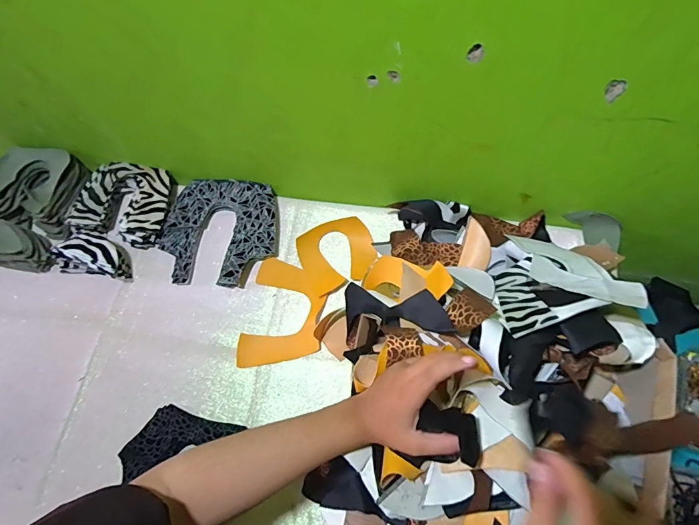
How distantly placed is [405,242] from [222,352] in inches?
12.75

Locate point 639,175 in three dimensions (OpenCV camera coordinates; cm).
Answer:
(38.0, -11.4, 52.8)

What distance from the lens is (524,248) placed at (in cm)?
56.2

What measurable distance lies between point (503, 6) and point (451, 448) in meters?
0.413

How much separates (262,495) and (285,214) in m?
0.445

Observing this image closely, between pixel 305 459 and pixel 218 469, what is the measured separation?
0.267ft

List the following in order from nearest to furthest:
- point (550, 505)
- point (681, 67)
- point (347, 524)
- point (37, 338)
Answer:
point (550, 505), point (681, 67), point (347, 524), point (37, 338)

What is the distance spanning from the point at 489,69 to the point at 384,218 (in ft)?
1.005

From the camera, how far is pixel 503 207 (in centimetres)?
63.6

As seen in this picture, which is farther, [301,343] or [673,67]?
[301,343]

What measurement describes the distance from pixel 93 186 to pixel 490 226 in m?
0.683

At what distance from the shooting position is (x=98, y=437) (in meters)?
0.579

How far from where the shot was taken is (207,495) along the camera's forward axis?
352 millimetres

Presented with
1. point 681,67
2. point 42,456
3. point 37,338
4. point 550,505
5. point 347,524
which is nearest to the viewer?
point 550,505

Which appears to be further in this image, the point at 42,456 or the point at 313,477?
the point at 42,456

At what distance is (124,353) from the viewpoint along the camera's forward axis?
2.053 ft

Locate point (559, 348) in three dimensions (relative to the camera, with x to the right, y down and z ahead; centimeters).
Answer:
(24.9, 10.2, 47.9)

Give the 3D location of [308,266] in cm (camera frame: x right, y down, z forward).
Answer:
(-6.7, 0.7, 66.2)

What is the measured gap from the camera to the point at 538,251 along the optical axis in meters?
0.556

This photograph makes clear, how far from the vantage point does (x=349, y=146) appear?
1.930ft

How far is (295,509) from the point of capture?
52.4 cm

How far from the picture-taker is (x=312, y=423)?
0.413 metres

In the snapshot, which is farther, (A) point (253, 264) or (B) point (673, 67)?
(A) point (253, 264)
